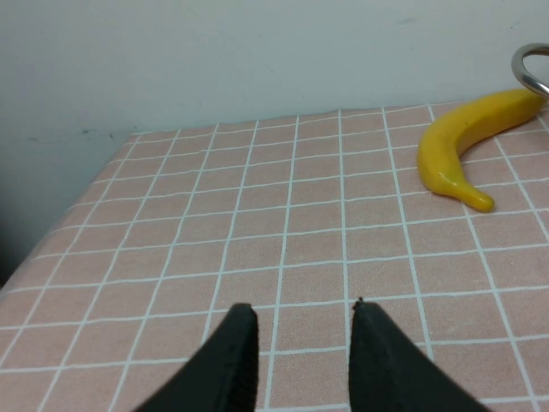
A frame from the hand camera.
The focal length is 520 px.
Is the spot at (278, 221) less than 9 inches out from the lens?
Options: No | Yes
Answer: No
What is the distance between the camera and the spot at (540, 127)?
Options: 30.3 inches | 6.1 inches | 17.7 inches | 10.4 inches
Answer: 17.7 inches
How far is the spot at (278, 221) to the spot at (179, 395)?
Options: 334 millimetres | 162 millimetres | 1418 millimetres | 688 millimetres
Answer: 334 millimetres
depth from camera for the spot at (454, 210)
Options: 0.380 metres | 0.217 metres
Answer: 0.380 metres
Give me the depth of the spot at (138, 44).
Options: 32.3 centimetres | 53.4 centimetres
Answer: 53.4 centimetres
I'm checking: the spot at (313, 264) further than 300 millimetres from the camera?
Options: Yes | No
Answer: Yes
